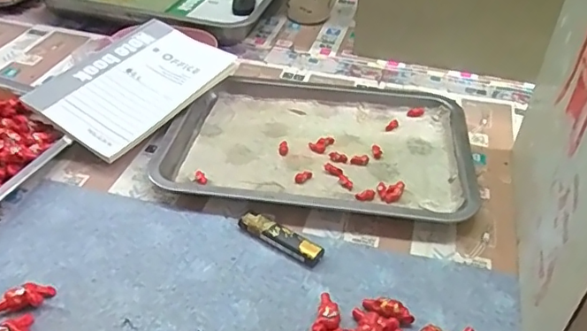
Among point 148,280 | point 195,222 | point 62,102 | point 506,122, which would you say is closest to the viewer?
point 148,280

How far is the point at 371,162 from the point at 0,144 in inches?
14.37

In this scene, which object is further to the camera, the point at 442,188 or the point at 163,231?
the point at 442,188

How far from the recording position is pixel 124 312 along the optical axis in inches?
15.98

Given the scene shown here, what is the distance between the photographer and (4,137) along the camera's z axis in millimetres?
526

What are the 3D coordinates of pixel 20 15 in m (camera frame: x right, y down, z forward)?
(-0.404, -0.222, 0.790)

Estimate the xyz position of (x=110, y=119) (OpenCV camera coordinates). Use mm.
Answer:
(-188, -48, 550)

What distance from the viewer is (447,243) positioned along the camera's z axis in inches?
18.44

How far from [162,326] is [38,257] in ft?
0.434

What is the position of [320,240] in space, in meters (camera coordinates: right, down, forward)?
(0.024, 0.065, 0.467)

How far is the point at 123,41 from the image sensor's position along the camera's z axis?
646 mm

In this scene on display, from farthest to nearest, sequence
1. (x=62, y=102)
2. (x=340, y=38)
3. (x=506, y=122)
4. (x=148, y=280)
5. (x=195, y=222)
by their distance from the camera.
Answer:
(x=340, y=38), (x=506, y=122), (x=62, y=102), (x=195, y=222), (x=148, y=280)

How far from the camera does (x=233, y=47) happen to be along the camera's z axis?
73.4 centimetres

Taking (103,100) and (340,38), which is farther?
(340,38)

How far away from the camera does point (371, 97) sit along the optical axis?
0.647 metres

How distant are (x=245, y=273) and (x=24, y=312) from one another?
16.8cm

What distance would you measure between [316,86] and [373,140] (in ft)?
0.411

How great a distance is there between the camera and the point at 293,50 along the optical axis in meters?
0.737

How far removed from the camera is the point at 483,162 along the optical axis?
55.9cm

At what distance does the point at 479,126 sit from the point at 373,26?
0.211 m

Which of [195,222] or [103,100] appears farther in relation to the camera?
[103,100]

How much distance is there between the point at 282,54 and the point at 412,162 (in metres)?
0.267

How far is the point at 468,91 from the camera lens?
2.201 feet
